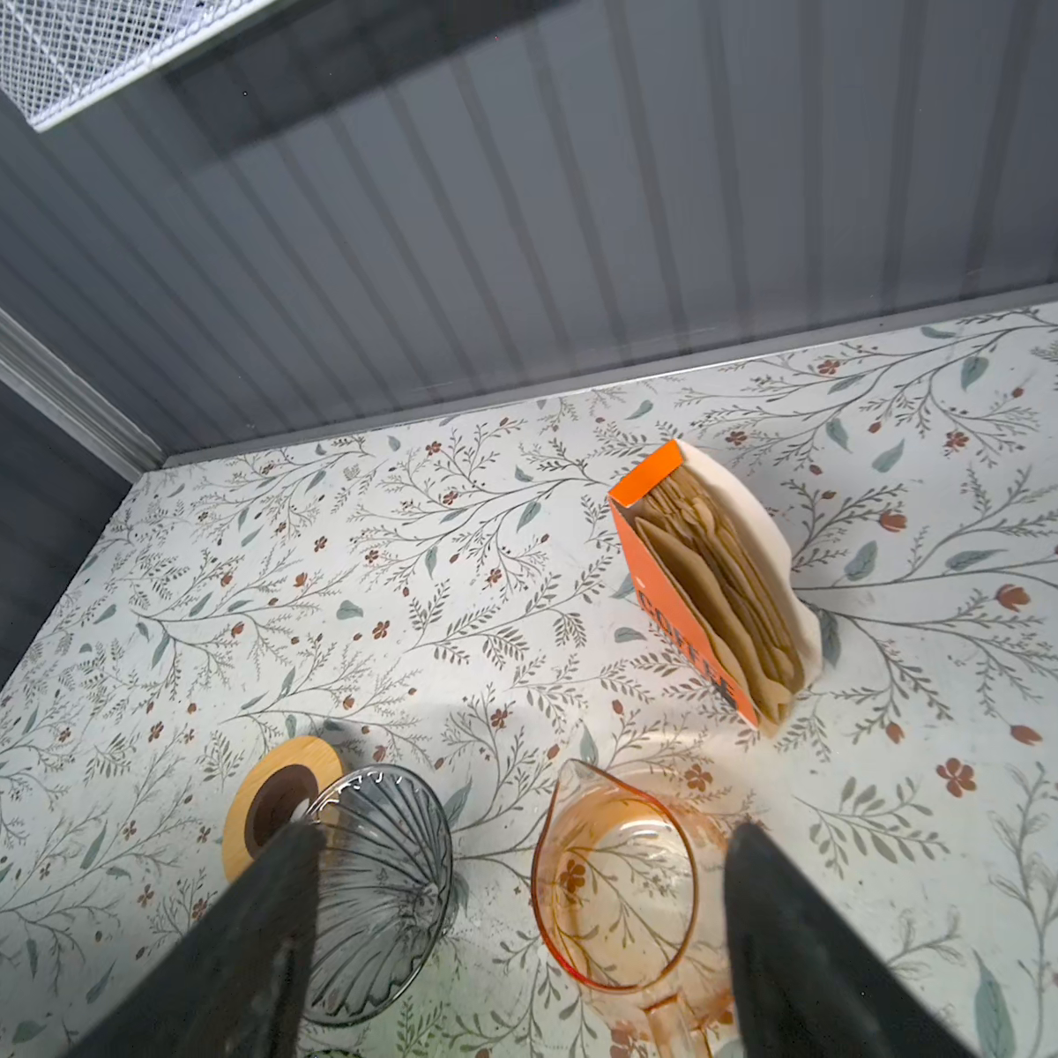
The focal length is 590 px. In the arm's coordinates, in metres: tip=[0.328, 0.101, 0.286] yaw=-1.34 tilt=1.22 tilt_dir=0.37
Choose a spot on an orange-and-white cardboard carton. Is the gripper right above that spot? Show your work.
Orange-and-white cardboard carton: pixel (760, 538)
Where the gripper would land: (726, 1002)
Offset right in the picture ≈ 0.071 m
Offset up in the picture ≈ 0.186 m
Picture right, in the arm's axes = (cos(yaw), sin(yaw)) = (cos(-1.34), sin(-1.34)) = (0.229, -0.973)
Picture up, in the arm's axes = (-sin(yaw), cos(yaw)) = (0.973, 0.229)
Move = offset right × picture right + offset up × picture up = 0.071 × (0.229, -0.973) + 0.186 × (0.973, 0.229) = (0.197, -0.026) m
Target = tip + move = (0.328, 0.101) + (0.197, -0.026) = (0.525, 0.075) m
Length of the move = √(0.197² + (-0.026)²) = 0.199 m
Lined up (within 0.02 m)? 0.199 ≥ 0.02, so no
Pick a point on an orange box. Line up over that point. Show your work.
Orange box: pixel (637, 556)
Where the gripper would land: (726, 1002)
Offset right in the picture ≈ 0.003 m
Offset up in the picture ≈ 0.191 m
Picture right, in the arm's axes = (cos(yaw), sin(yaw)) = (cos(-1.34), sin(-1.34)) = (0.229, -0.973)
Picture up, in the arm's axes = (-sin(yaw), cos(yaw)) = (0.973, 0.229)
Move = offset right × picture right + offset up × picture up = 0.003 × (0.229, -0.973) + 0.191 × (0.973, 0.229) = (0.187, 0.041) m
Target = tip + move = (0.328, 0.101) + (0.187, 0.041) = (0.515, 0.142) m
Length of the move = √(0.187² + 0.041²) = 0.191 m
Already lined up (within 0.02 m)? 0.191 ≥ 0.02, so no
